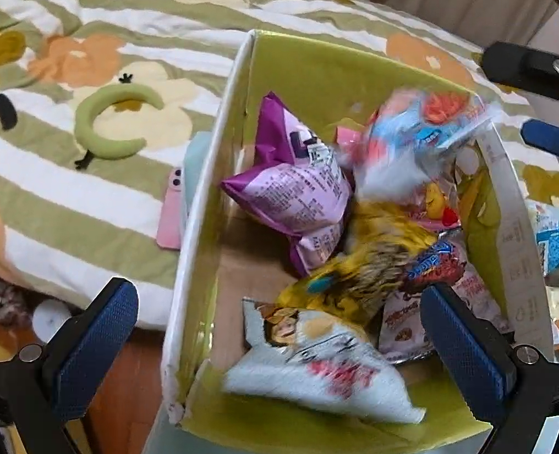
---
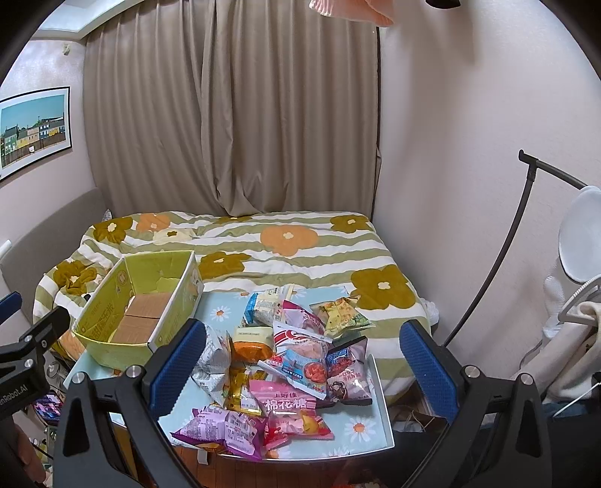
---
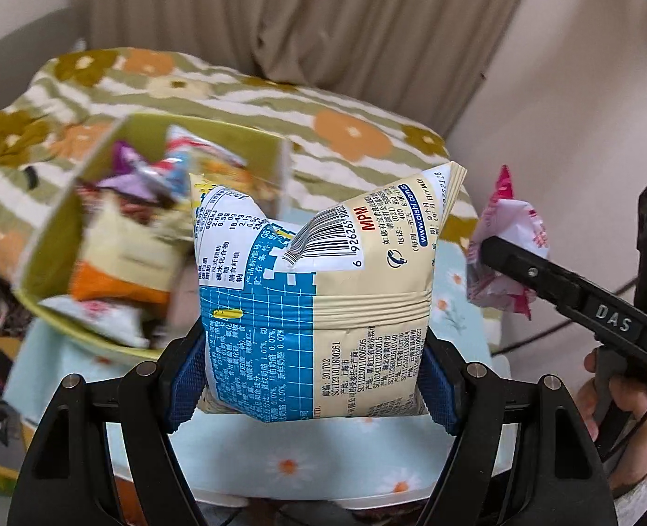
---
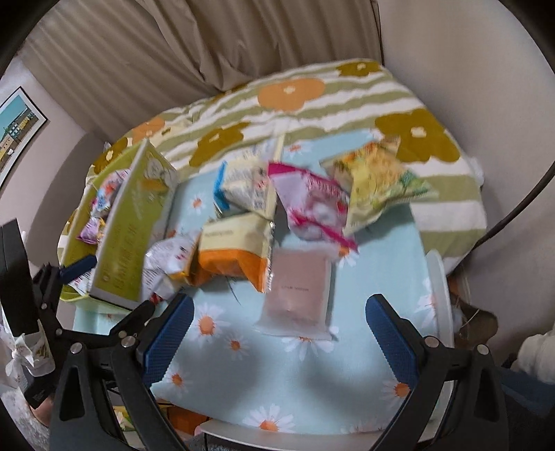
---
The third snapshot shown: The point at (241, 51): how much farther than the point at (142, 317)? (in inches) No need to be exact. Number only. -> 27
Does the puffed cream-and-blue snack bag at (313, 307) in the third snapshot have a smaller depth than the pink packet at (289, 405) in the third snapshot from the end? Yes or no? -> yes
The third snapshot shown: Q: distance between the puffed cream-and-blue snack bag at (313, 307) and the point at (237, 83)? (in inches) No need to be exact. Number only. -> 47
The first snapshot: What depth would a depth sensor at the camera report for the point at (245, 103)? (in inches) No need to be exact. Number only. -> 11
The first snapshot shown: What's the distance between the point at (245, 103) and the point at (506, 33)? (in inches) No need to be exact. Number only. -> 54
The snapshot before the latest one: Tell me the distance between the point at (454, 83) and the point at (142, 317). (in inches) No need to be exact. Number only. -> 58
